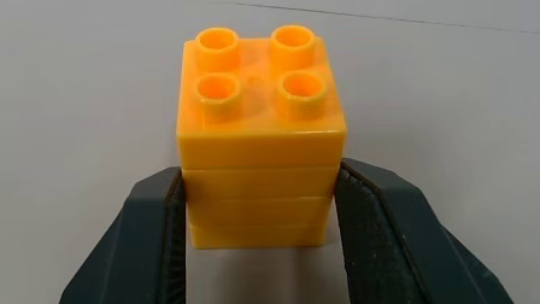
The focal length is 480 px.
Input: How wide is the yellow-orange cube, for grasping purposes?
a) 3 centimeters
b) 2 centimeters
Output: a)
Input: Work out how far the yellow-orange cube is from the camera's viewpoint.
a) 36 centimeters
b) 74 centimeters
c) 18 centimeters
d) 9 centimeters
Output: d)
Input: What's the biggest dimension of the yellow-orange cube?
a) 7 centimeters
b) 4 centimeters
Output: b)
